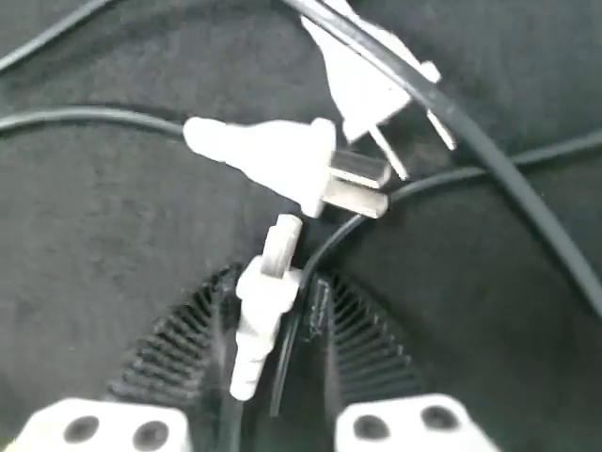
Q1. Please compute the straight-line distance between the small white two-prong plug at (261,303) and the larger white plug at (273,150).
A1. approx. 4.1 cm

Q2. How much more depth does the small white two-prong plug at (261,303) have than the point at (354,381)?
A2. approx. 2.7 cm

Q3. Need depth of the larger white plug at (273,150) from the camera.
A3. approx. 10.6 cm

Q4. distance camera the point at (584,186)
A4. approx. 10.3 cm

